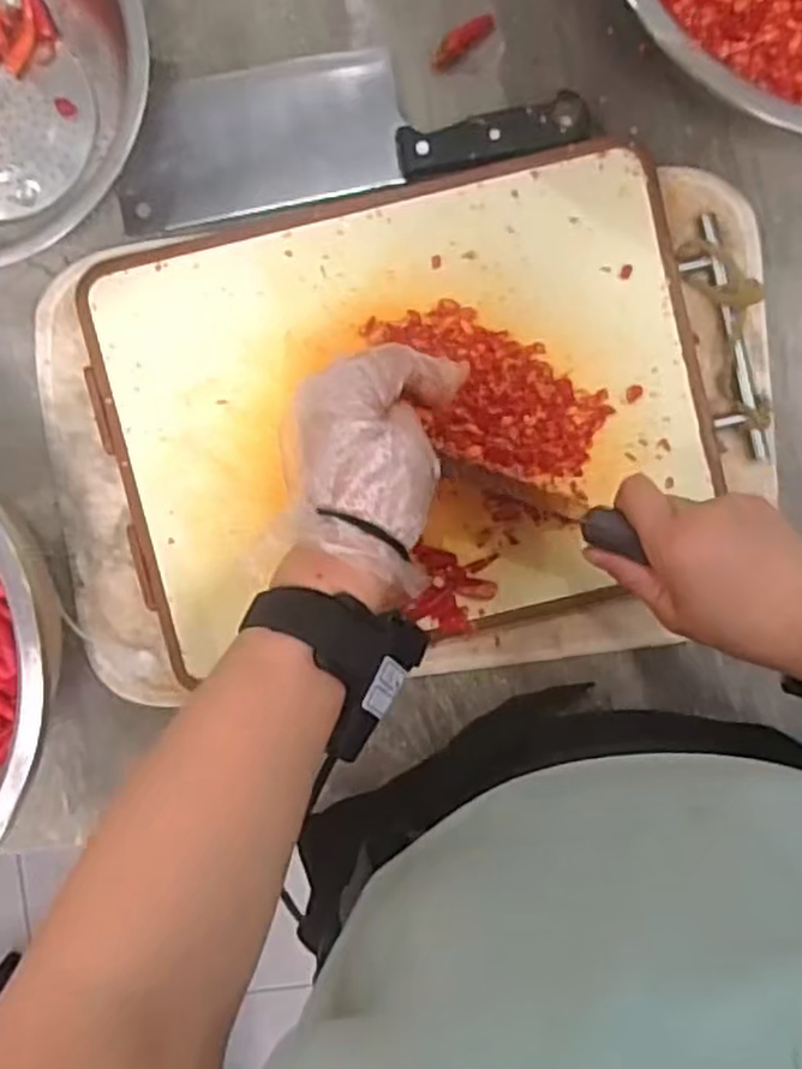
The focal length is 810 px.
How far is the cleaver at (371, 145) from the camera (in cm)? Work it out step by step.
Edge pixels: (117, 189), (581, 98)
Actual size ≈ 27.8 cm
Size in pixels = √((581 - 117)² + (189 - 98)²) = 473 px
Depth = focal length × actual size / size in pixels = 810 × 27.8 / 473 = 47.6 cm
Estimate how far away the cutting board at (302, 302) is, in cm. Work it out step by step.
Edge pixels: (122, 480), (696, 346)
Actual size ≈ 34.5 cm
Size in pixels = √((696 - 122)² + (480 - 346)²) = 589 px
Depth = focal length × actual size / size in pixels = 810 × 34.5 / 589 = 47.4 cm
